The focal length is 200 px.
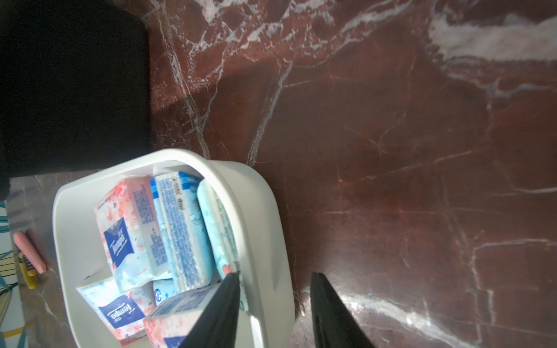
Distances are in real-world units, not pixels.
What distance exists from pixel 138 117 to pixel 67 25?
3.03 inches

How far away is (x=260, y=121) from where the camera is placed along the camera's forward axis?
156 mm

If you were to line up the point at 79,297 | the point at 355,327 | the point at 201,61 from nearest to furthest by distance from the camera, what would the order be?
1. the point at 355,327
2. the point at 201,61
3. the point at 79,297

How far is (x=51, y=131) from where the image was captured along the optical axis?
14.5 centimetres

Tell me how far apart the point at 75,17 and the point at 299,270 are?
0.832 feet

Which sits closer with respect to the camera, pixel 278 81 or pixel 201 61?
pixel 278 81

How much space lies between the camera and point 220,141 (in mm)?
176

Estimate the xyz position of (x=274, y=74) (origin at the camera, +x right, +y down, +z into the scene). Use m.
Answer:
(0.001, -0.068, 0.148)

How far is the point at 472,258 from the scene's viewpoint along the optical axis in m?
0.10

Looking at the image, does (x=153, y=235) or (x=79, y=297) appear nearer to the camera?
(x=153, y=235)

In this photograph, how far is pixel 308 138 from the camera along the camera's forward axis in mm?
140

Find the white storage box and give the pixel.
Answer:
[261,210]

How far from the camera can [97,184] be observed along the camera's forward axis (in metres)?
0.16

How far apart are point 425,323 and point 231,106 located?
194 mm

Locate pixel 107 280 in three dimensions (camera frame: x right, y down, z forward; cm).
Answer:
(-14.7, 9.0, 17.2)

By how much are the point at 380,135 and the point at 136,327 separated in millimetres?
263

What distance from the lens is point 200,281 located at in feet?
0.42

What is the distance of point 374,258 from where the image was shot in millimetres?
127
